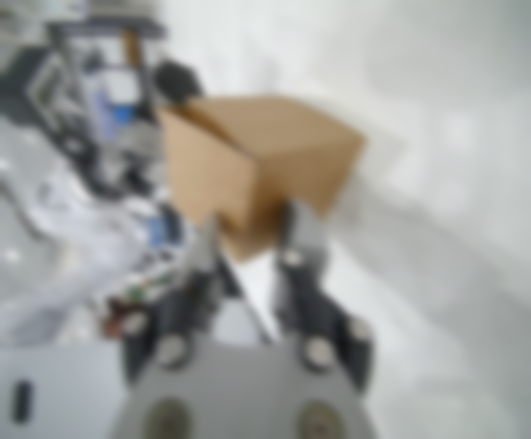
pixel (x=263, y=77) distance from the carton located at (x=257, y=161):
151 mm
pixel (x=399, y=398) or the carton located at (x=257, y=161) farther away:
pixel (x=399, y=398)
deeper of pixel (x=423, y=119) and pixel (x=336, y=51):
pixel (x=336, y=51)
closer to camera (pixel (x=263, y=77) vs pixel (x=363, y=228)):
pixel (x=363, y=228)
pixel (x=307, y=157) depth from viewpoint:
98 mm
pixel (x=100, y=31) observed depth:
1033 mm
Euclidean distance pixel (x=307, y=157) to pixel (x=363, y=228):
67 mm
